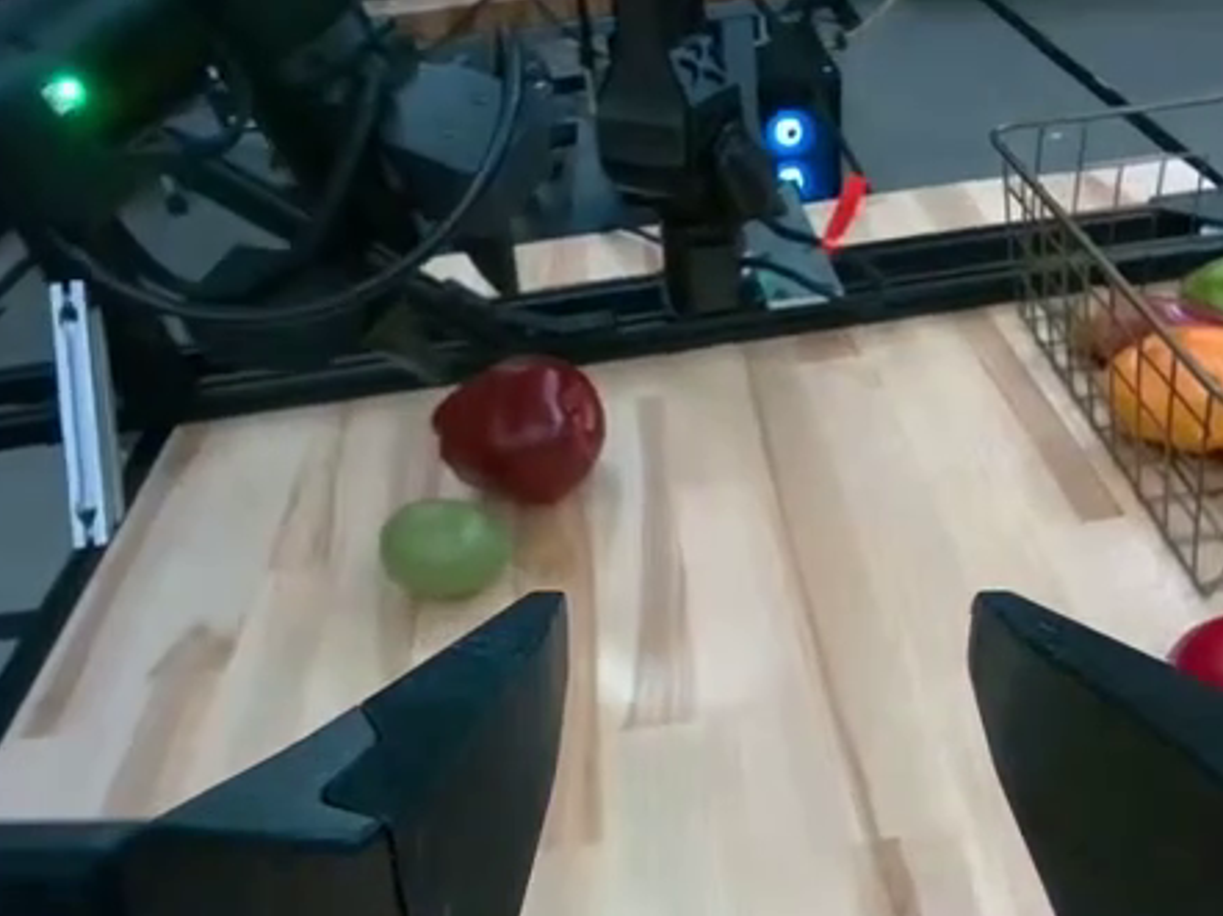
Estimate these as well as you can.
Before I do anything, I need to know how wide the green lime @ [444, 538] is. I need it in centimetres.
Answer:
6.0 cm or so.
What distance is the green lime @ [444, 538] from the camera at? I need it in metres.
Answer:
Somewhere near 0.421 m.
